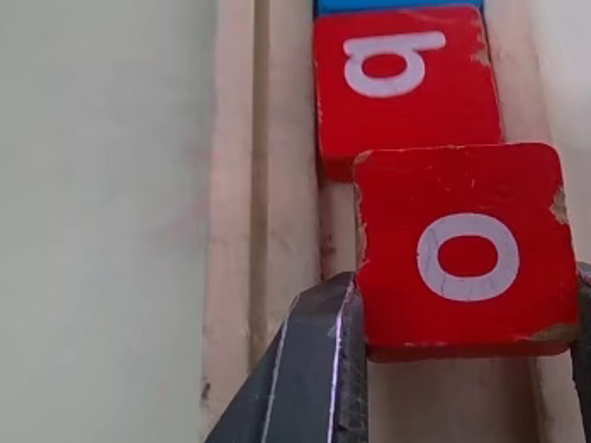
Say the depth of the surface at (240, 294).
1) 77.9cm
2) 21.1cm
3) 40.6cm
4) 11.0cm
4) 11.0cm
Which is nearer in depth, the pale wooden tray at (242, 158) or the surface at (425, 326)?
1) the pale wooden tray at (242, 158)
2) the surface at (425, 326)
2) the surface at (425, 326)
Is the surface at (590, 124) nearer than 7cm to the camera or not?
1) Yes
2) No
2) No
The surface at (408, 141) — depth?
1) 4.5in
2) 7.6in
1) 4.5in
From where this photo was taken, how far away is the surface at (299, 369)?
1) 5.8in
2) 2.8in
2) 2.8in
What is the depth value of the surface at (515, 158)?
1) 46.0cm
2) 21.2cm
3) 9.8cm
3) 9.8cm
